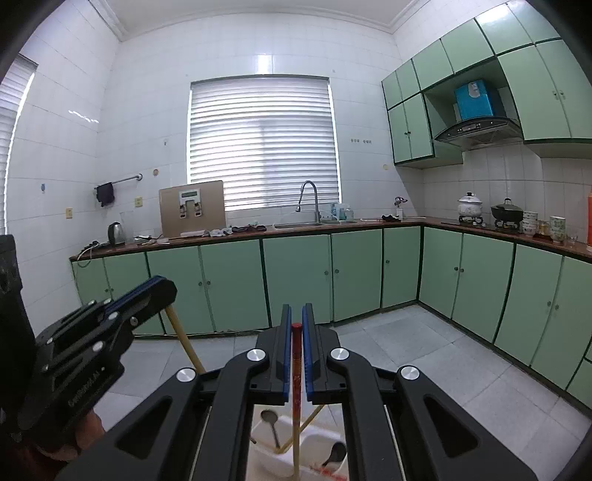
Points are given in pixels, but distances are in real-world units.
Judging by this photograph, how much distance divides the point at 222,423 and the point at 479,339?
1832 millimetres

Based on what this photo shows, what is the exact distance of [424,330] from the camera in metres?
1.474

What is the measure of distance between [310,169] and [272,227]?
715 millimetres

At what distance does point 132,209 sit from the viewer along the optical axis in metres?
1.765

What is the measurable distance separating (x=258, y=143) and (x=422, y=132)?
1528 millimetres

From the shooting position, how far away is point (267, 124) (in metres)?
1.904

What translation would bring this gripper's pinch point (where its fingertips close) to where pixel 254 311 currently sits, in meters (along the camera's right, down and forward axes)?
(-0.304, 0.402, 1.489)

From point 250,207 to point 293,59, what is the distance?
1715 mm

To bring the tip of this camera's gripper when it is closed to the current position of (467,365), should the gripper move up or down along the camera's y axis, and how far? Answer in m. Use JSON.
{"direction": "down", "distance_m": 0.667}

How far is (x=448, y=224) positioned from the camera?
1503 mm

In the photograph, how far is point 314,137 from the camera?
2.006 m

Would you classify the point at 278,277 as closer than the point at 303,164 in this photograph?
Yes

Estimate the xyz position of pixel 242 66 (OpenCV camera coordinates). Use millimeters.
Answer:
(-539, -1902, 1710)

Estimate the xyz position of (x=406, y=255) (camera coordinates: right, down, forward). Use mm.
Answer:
(952, 29, 1788)

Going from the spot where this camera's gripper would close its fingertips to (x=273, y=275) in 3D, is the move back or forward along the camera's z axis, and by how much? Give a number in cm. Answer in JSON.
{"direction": "forward", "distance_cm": 145.6}

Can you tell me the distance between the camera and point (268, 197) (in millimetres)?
2031

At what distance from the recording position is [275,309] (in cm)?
164.0

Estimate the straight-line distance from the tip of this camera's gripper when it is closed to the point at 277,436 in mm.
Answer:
311

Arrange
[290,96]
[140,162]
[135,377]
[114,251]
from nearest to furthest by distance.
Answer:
[135,377] < [114,251] < [140,162] < [290,96]

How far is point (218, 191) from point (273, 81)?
132.8 cm

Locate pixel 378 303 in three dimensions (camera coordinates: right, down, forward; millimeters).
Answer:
(702, 440, 1810)

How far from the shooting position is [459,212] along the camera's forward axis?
4.861 ft

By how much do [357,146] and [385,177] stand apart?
1.488 feet

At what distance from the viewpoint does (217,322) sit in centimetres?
158.3

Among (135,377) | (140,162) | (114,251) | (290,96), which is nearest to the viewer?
(135,377)

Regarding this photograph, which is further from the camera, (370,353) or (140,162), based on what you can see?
(140,162)

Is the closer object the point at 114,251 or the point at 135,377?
the point at 135,377
